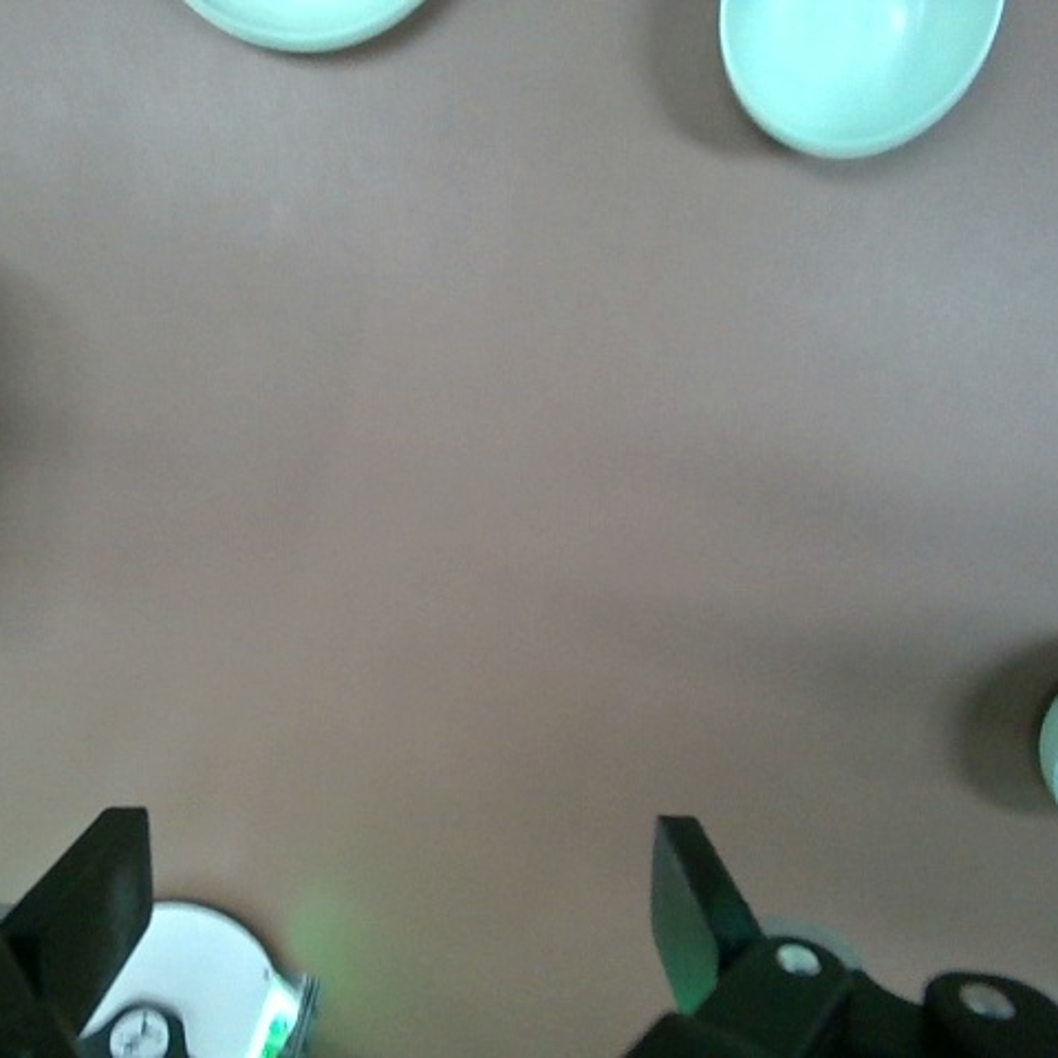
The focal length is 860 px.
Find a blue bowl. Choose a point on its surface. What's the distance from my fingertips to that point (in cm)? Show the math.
Where the fingertips would meet: at (403, 861), depth ≈ 16.4 cm
Blue bowl: at (843, 78), depth ≈ 46.4 cm
Ahead = object depth - fingertip depth = 46.4 - 16.4 = 30.0 cm
Right of the fingertips ≈ 22.2 cm
Down from the fingertips ≈ -31.4 cm
Straight-line distance = √(ahead² + right² + down²) = √(30.0² + 22.2² + (-31.4)²) = 48.8 cm
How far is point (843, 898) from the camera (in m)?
0.630
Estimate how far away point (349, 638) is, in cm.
59.4
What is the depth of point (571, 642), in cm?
58.5
